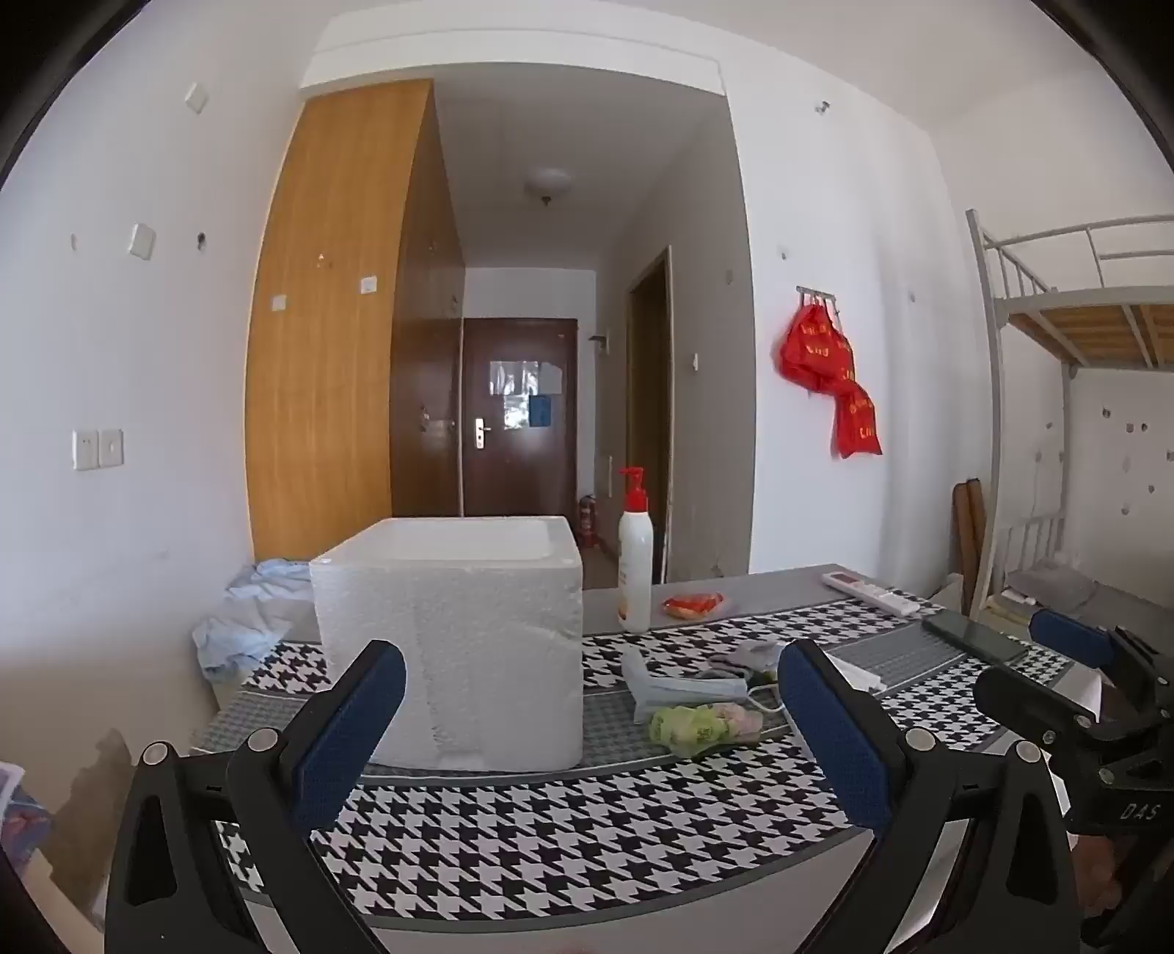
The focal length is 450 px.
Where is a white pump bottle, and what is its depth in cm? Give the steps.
Pixel: (635, 558)
Endpoints: (635, 467), (635, 631)
Size in pixels = 631 - 467 = 164 px
Real size: about 20.0 cm
Depth = focal length * real size / size in pixels = 450 * 20.0 / 164 = 54.9 cm
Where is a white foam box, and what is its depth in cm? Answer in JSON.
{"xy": [456, 639], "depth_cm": 26.6}
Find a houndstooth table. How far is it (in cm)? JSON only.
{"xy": [588, 830], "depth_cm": 23.6}
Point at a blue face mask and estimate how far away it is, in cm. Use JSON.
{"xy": [679, 687], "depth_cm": 34.1}
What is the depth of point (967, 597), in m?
1.76
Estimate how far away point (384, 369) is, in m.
1.35
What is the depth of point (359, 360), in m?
1.32
